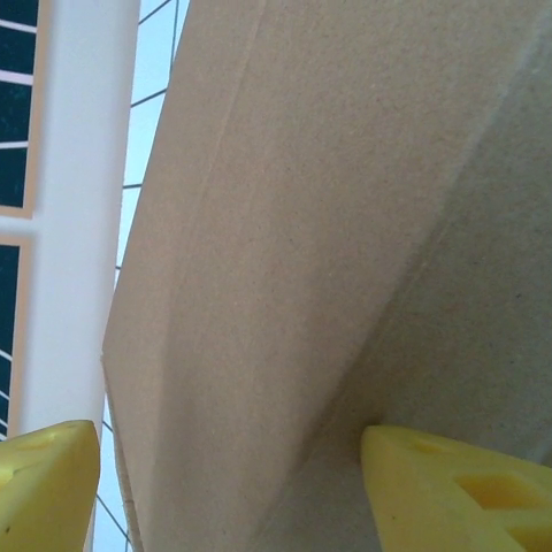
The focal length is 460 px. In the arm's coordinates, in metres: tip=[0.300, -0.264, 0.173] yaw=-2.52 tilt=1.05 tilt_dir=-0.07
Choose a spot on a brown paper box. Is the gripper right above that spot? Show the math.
Brown paper box: at (321, 230)
Spot straight below the gripper: (295, 433)
Offset right in the picture ≈ 0.010 m
Offset up in the picture ≈ 0.046 m
Picture right, in the arm's axes = (cos(yaw), sin(yaw)) = (cos(-2.52), sin(-2.52)) = (-0.813, -0.582)
Picture up, in the arm's axes = (-sin(yaw), cos(yaw)) = (0.582, -0.813)
Move = offset right × picture right + offset up × picture up = 0.010 × (-0.813, -0.582) + 0.046 × (0.582, -0.813) = (0.019, -0.043) m
Goal = tip + move = (0.300, -0.264) + (0.019, -0.043) = (0.319, -0.307) m
Distance to move = √(0.019² + (-0.043)²) = 0.047 m
Lined up (within 0.02 m)? 0.047 ≥ 0.02, so no
